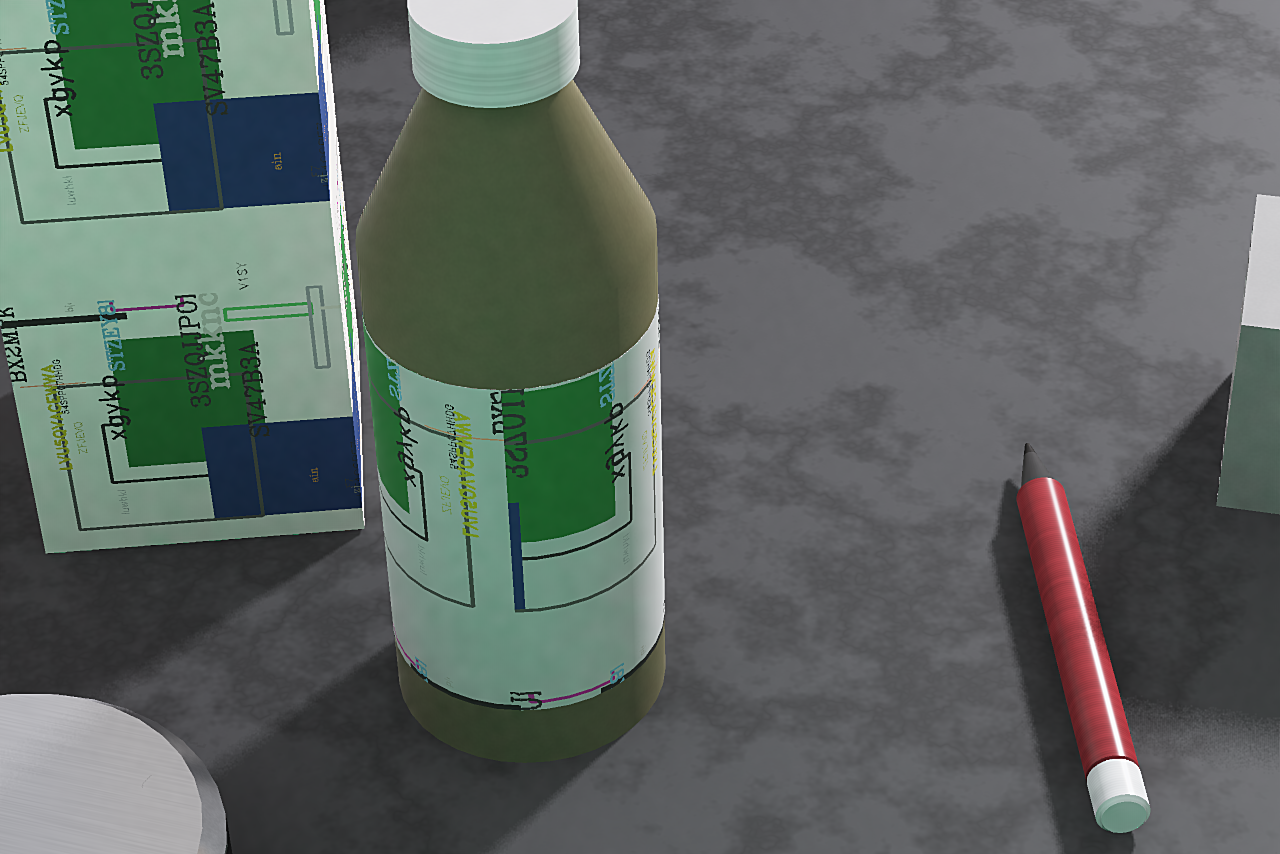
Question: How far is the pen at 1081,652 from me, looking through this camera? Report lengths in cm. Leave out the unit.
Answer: 58.9

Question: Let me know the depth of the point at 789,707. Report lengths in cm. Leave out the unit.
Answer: 59.4

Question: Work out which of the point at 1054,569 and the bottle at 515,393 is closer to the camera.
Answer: bottle at 515,393

